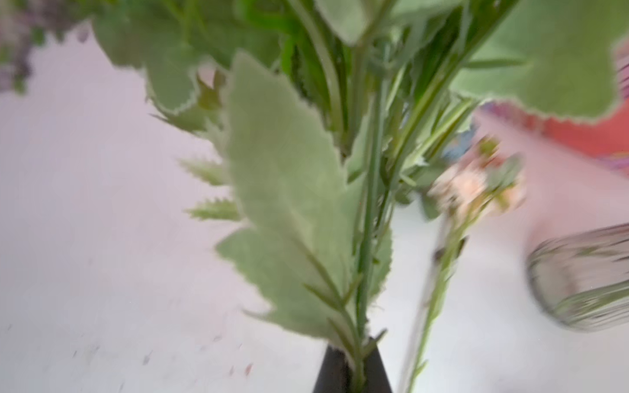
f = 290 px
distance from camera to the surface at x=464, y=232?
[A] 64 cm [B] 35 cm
B
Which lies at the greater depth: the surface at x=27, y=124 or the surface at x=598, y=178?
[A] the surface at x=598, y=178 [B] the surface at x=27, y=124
A
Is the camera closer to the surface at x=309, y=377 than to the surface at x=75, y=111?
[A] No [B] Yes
B
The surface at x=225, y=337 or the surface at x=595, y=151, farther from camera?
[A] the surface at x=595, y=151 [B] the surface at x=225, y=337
A
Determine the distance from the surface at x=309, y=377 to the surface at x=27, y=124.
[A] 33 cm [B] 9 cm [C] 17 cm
A
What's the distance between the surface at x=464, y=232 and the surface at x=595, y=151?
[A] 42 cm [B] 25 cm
A
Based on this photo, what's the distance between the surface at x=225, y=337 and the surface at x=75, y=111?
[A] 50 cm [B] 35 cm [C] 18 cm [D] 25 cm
D
